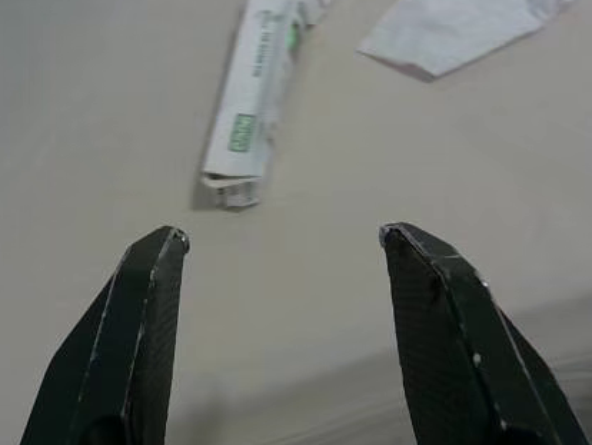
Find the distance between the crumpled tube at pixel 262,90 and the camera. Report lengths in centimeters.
Approximately 29.7 centimeters
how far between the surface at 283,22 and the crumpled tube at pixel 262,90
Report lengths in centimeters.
Approximately 4.8 centimeters
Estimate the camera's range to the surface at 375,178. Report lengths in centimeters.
Approximately 29.5 centimeters
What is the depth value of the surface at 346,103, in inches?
Approximately 12.5 inches
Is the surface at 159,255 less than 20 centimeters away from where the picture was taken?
Yep
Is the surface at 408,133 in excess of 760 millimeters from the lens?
Nope
